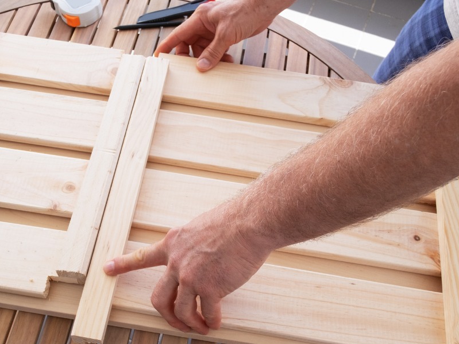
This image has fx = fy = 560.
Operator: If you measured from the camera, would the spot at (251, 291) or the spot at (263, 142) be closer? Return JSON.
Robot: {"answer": "spot at (251, 291)"}
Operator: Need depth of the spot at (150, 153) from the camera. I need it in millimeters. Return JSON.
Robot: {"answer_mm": 773}
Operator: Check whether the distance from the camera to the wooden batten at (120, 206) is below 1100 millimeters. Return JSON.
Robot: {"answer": true}
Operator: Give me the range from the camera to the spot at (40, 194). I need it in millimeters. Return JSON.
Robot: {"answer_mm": 726}
